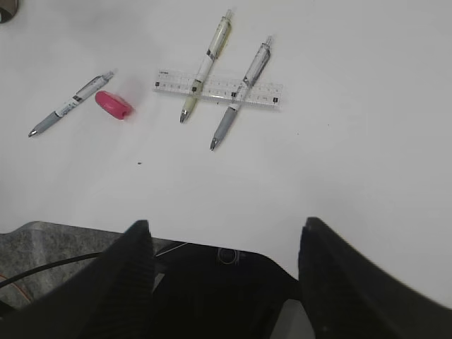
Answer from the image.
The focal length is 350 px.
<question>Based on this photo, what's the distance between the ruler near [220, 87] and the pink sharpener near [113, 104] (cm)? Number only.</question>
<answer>13.2</answer>
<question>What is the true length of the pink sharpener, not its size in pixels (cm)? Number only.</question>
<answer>4.7</answer>
